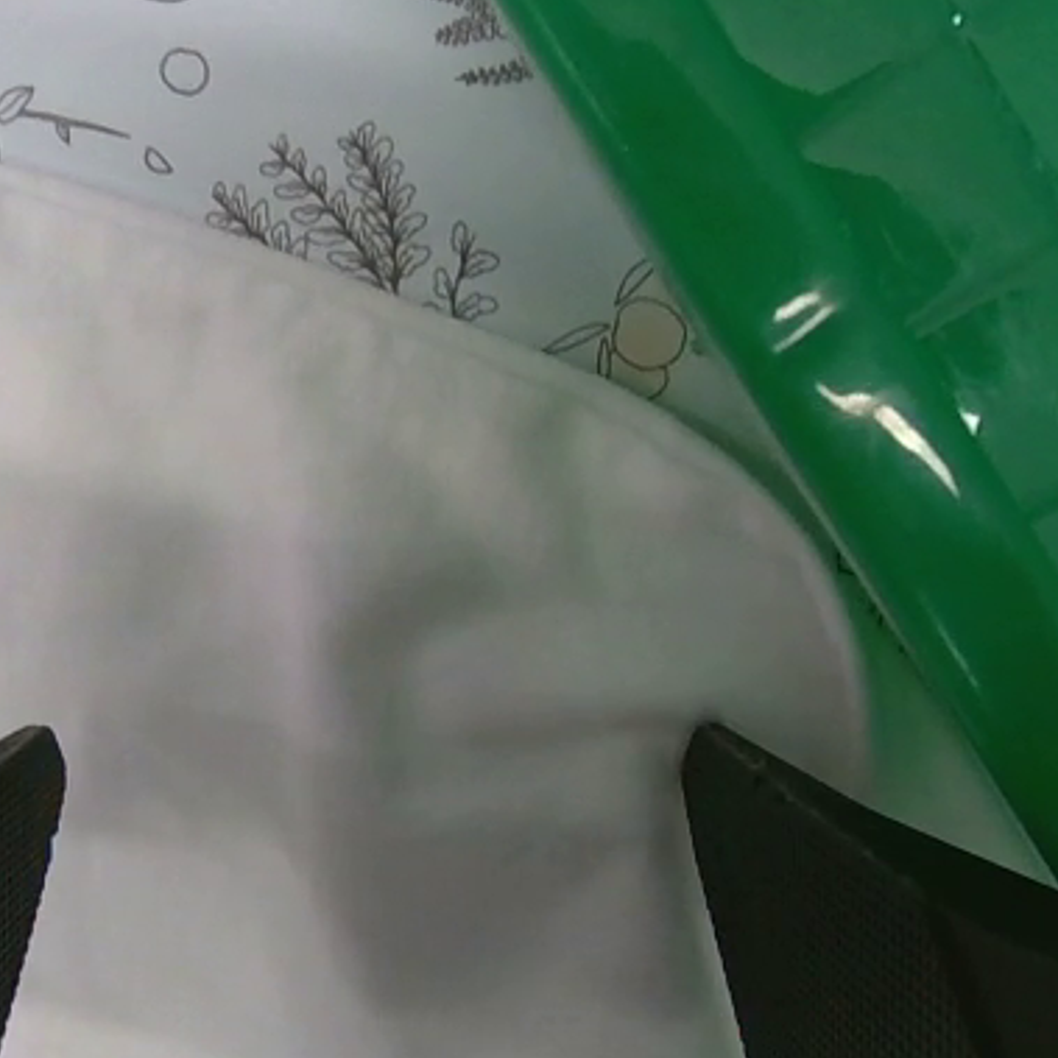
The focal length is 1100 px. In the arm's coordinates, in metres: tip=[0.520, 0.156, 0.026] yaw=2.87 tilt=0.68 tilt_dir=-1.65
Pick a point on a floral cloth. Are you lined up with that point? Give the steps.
Floral cloth: at (319, 93)
Where the gripper would land if lowered straight down: (382, 726)
Error right in the image ≈ -0.007 m
Error up in the image ≈ 0.085 m
Image right, in the arm's axes = (cos(yaw), sin(yaw)) = (cos(2.87), sin(2.87)) = (-0.963, 0.268)
Image up, in the arm's axes = (-sin(yaw), cos(yaw)) = (-0.268, -0.963)
Move = error right × image right + error up × image up = -0.007 × (-0.963, 0.268) + 0.085 × (-0.268, -0.963) = (-0.016, -0.084) m
Target = tip + move = (0.520, 0.156) + (-0.016, -0.084) = (0.504, 0.072) m
Length of the move = √((-0.016)² + (-0.084)²) = 0.086 m
Lined up (within 0.02 m)? 0.086 ≥ 0.02, so no
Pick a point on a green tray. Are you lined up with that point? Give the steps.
Green tray: at (947, 171)
Where the gripper would land if lowered straight down: (382, 726)
Error right in the image ≈ 0.069 m
Error up in the image ≈ 0.073 m
Image right, in the arm's axes = (cos(yaw), sin(yaw)) = (cos(2.87), sin(2.87)) = (-0.963, 0.268)
Image up, in the arm's axes = (-sin(yaw), cos(yaw)) = (-0.268, -0.963)
Move = error right × image right + error up × image up = 0.069 × (-0.963, 0.268) + 0.073 × (-0.268, -0.963) = (-0.086, -0.052) m
Target = tip + move = (0.520, 0.156) + (-0.086, -0.052) = (0.434, 0.104) m
Length of the move = √((-0.086)² + (-0.052)²) = 0.100 m
Lined up (within 0.02 m)? 0.100 ≥ 0.02, so no
